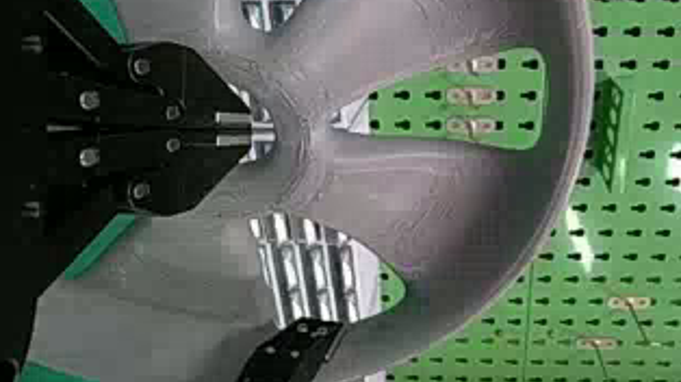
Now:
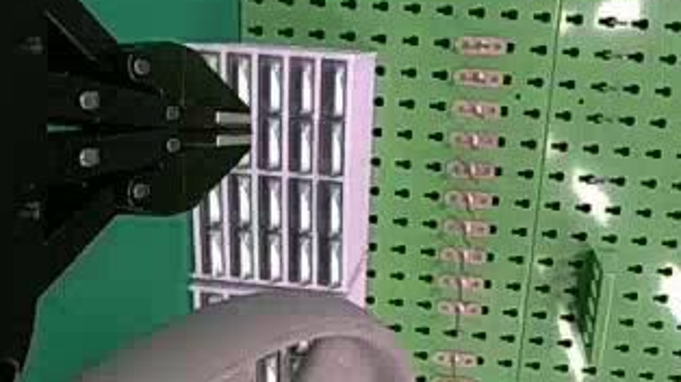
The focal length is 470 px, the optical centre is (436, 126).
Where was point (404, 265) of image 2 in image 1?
[409, 115]
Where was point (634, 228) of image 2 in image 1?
[655, 51]
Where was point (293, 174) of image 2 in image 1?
out of view
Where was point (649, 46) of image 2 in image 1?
out of view
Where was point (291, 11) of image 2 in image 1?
out of view
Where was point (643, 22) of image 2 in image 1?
out of view
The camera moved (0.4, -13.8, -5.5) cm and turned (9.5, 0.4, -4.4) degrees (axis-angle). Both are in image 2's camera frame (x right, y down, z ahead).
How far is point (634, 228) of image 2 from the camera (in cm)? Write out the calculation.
Match in image 1: (655, 51)
Lens distortion: small
Without the rotation = (655, 51) rotated by (-9.5, -0.4, 4.4) degrees = (651, 146)
Parallax in y = 146 - 228 = -82 px
Pixels from centre = 146 - 126 = 20 px
Depth = (focal length × move down - pixels from centre × move ahead) / parallax = (470 × (-13.8) - 20 × (-5.5)) / (-82) = (-6486 - (-110)) / (-82) = -6376 / (-82) = 77.8 cm
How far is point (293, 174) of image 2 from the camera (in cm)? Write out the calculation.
Match in image 1: out of view, so can't triangulate
Estimated depth ≈ 61.9 cm
